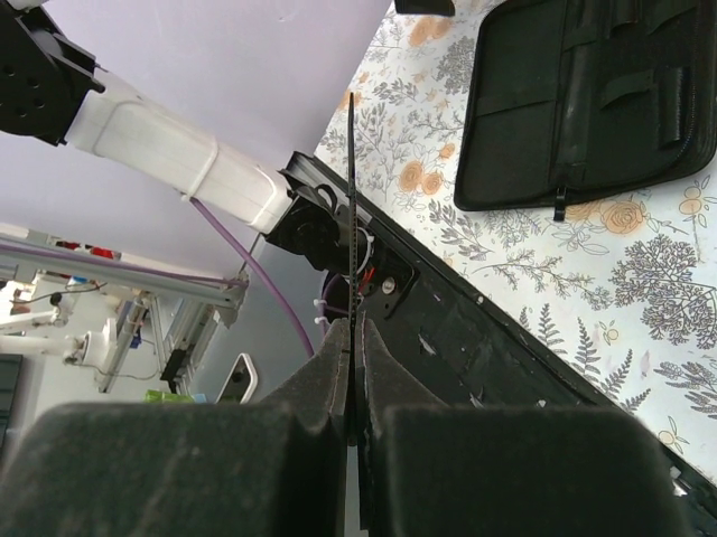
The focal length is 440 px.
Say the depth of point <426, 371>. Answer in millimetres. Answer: 440
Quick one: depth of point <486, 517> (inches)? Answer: 1.2
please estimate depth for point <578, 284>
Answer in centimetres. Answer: 34.6
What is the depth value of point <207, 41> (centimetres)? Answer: 63.1
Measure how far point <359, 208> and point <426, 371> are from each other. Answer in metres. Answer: 0.255
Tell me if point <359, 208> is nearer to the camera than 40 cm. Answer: No
